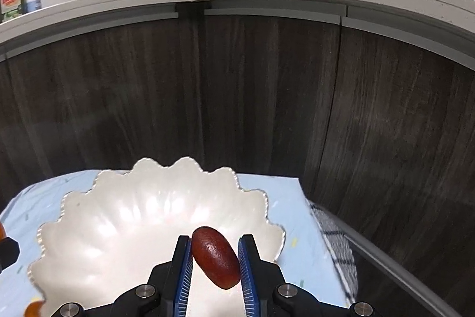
1. Set the gripper width for the dark red oblong fruit: how wide is it?
1.6 centimeters
2. how far is it the white scalloped bowl at (113, 231) to the dark red oblong fruit at (212, 252)
26.8 centimeters
3. What's farther from the viewpoint: the dark red oblong fruit or the white scalloped bowl?
The white scalloped bowl
